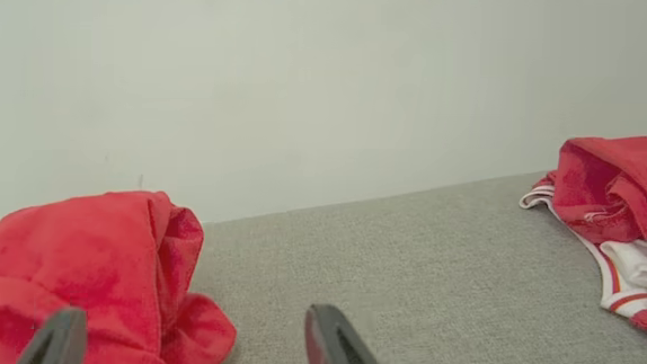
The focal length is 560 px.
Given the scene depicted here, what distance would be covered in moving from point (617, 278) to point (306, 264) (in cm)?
17.8

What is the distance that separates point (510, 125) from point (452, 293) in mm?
398

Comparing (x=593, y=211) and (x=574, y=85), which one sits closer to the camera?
(x=593, y=211)

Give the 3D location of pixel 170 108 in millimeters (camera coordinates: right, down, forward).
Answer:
(-172, -84, 631)

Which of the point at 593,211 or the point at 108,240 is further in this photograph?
the point at 593,211

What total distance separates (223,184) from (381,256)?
1.075ft

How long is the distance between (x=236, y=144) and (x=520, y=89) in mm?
313

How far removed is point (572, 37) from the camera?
668 millimetres

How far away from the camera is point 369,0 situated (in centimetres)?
63.0

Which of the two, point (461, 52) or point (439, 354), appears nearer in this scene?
point (439, 354)

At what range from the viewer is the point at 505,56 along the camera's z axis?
2.179 feet

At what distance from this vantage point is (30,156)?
62.4cm

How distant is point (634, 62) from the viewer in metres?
0.683

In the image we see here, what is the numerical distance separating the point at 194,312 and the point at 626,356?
206 millimetres

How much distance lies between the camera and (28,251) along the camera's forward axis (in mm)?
229

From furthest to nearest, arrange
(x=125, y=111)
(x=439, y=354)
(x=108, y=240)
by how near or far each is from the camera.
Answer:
1. (x=125, y=111)
2. (x=439, y=354)
3. (x=108, y=240)

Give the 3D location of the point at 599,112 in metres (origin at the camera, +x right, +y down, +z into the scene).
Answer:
(0.297, -0.070, 0.694)

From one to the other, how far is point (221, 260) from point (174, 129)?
286 mm

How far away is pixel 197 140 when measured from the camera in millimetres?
645

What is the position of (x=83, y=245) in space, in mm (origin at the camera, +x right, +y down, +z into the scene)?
(-100, 24, 219)

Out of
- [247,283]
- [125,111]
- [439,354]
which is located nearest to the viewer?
[439,354]

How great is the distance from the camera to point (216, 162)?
65.5 cm

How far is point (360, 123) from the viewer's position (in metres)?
0.664
